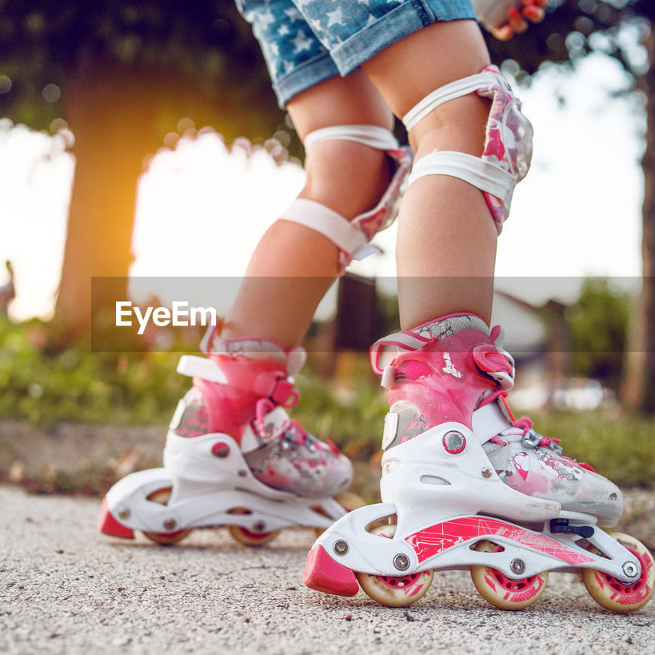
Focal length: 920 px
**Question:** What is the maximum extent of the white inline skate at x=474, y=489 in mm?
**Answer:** 297mm.

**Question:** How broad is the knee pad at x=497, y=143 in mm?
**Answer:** 108mm.

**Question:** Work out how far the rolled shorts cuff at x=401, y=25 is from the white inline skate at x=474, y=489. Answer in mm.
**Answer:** 399mm.

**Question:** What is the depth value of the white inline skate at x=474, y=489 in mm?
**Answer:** 751mm.

